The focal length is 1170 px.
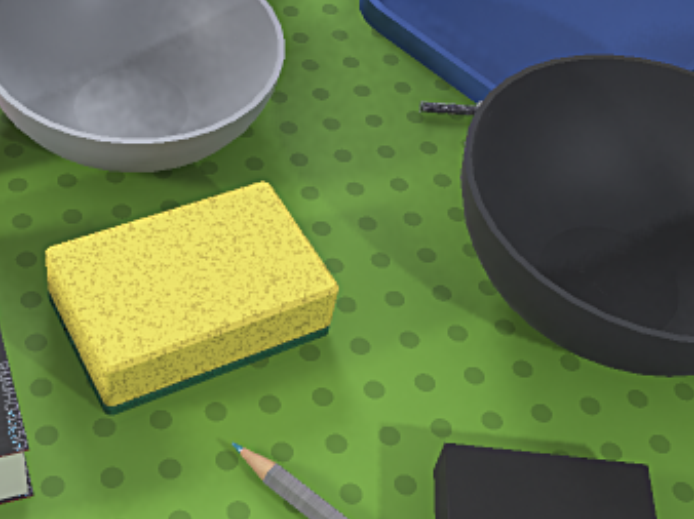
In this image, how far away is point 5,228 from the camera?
1.719 ft

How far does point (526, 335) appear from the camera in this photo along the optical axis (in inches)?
20.88

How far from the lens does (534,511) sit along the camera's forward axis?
1.468 ft

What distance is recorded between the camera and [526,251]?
21.85 inches

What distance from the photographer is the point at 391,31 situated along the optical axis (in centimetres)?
64.4
